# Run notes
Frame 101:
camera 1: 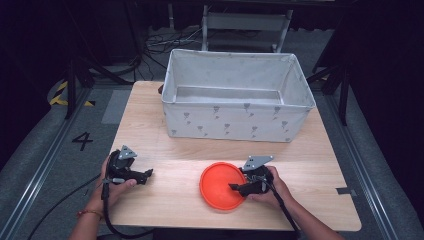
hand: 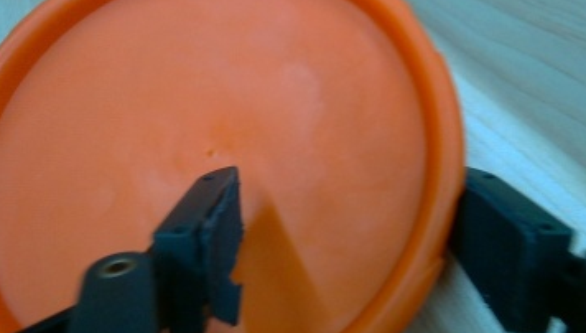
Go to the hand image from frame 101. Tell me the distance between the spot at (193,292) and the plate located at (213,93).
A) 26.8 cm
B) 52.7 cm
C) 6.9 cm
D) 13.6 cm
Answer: C) 6.9 cm
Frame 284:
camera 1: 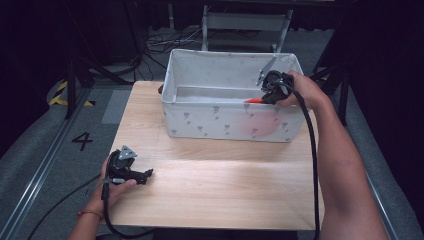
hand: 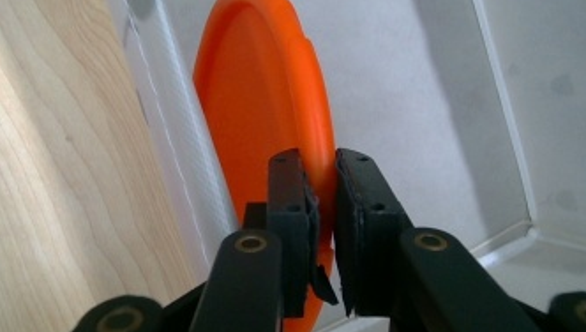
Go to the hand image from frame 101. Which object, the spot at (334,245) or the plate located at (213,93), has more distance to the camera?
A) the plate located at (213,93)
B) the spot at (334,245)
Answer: A) the plate located at (213,93)
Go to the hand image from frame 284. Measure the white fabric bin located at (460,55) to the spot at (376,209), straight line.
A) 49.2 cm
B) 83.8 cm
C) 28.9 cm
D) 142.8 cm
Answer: C) 28.9 cm
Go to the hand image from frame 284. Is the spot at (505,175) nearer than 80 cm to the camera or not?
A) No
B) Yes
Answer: B) Yes
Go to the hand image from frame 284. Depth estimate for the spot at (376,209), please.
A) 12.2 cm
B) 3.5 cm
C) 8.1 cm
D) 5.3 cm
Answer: C) 8.1 cm
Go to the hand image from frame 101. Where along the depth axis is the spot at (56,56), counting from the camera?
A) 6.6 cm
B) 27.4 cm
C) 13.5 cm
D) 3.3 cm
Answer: C) 13.5 cm
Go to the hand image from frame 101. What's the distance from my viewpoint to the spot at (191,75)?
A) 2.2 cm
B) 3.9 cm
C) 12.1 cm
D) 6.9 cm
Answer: C) 12.1 cm
